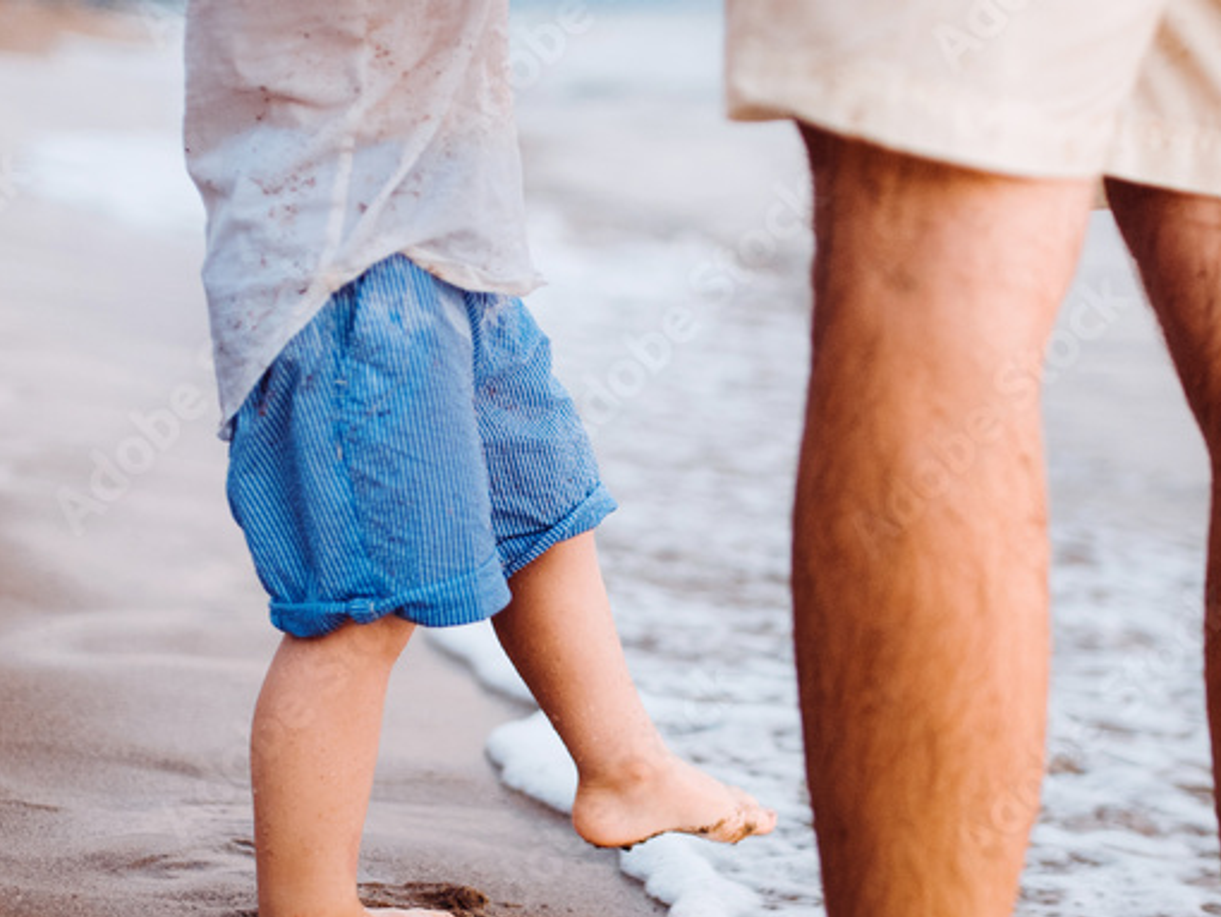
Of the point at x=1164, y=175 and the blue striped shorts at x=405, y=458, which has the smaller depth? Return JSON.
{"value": "point at x=1164, y=175"}
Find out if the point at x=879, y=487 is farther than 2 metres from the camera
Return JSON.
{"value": false}
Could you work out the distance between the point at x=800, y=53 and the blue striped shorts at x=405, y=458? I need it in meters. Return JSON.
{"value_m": 0.392}
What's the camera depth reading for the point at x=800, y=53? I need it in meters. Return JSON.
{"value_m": 0.929}
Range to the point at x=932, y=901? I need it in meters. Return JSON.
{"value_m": 0.985}
